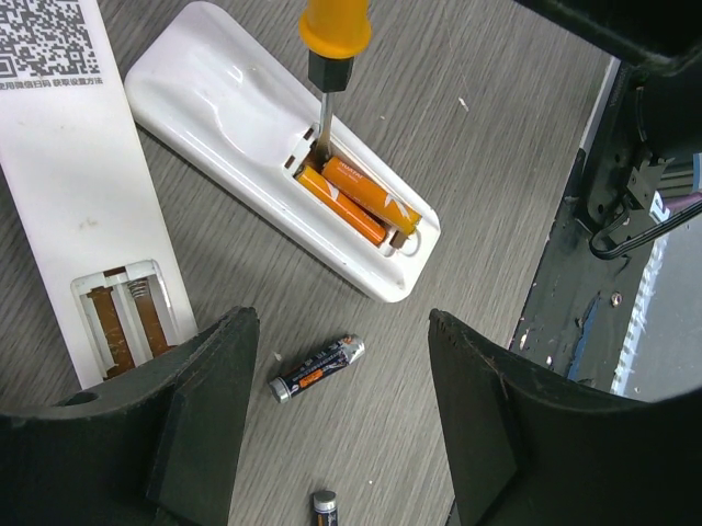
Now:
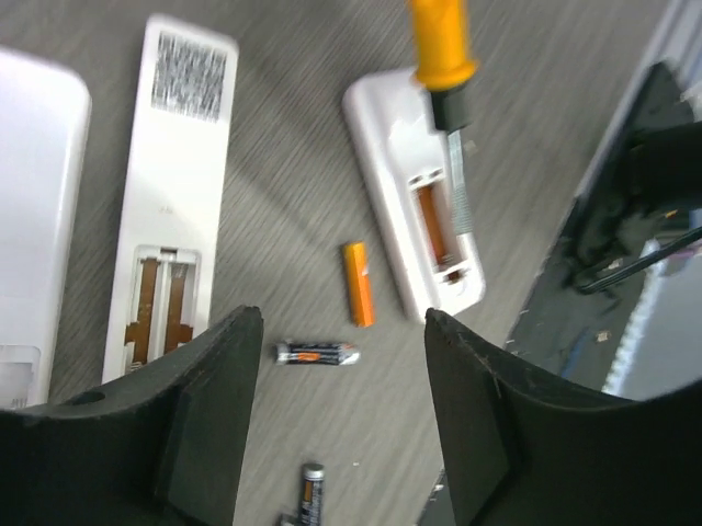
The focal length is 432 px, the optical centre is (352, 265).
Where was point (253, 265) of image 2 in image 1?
[226, 273]
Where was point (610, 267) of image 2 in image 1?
[623, 225]
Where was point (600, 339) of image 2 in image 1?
[615, 301]
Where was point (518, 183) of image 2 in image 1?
[518, 140]
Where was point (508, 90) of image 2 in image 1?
[499, 33]
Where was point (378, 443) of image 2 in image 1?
[394, 453]
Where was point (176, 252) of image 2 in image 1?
[124, 270]
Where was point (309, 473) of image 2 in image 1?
[320, 506]
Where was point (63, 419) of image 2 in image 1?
on the gripper
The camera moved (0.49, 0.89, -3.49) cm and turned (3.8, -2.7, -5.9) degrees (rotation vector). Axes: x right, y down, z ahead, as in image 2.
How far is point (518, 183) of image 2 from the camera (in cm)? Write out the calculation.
Match in image 1: (518, 140)
Lens distortion: small
With the camera's turn undone = (518, 140) rotated by (-3.8, 2.7, 5.9) degrees = (550, 187)
Shift in x = 550 - 518 = 32 px
Pixels from centre = 550 - 352 = 198 px
Depth = (focal length * move right - pixels from centre * move ahead) / shift = (432 * 0.49 - 198 * (-3.49)) / 32 = (211.68 - (-691.02)) / 32 = 902.7 / 32 = 28.2 cm
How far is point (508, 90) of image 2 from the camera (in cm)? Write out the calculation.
Match in image 1: (499, 33)
Lens distortion: small
With the camera's turn undone = (499, 33) rotated by (-3.8, 2.7, 5.9) degrees = (539, 82)
Shift in x = 539 - 508 = 31 px
Pixels from centre = 539 - 352 = 187 px
Depth = (focal length * move right - pixels from centre * move ahead) / shift = (432 * 0.49 - 187 * (-3.49)) / 31 = (211.68 - (-652.63)) / 31 = 864.31 / 31 = 27.9 cm
